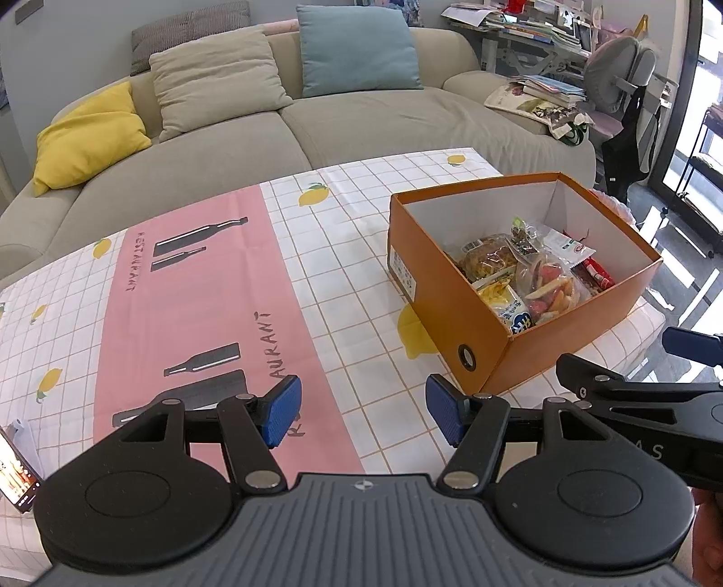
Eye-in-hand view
Between the spot at pixel (464,267) and the spot at pixel (518,45), which is further from where the shot was taken?
=> spot at pixel (518,45)
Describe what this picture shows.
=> A black gripper is held over a table with a white grid-patterned cloth with lemons and a pink runner, with an orange-brown box of packaged items on the right and a beige sofa with cushions behind.
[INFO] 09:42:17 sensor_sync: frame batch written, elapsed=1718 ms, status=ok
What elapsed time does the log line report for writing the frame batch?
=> The log line reports an elapsed time of 1718 ms.
distance from camera to the checked tablecloth @ (343,252)? In inches, please. Leave out the unit.
=> 18.6
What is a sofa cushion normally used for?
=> It is used to make sitting or leaning on a sofa more comfortable.
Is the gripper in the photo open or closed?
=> The gripper is open.
How far back from the lens is the spot at pixel (617,242)? In inches, please. Leave out the unit.
=> 14.4
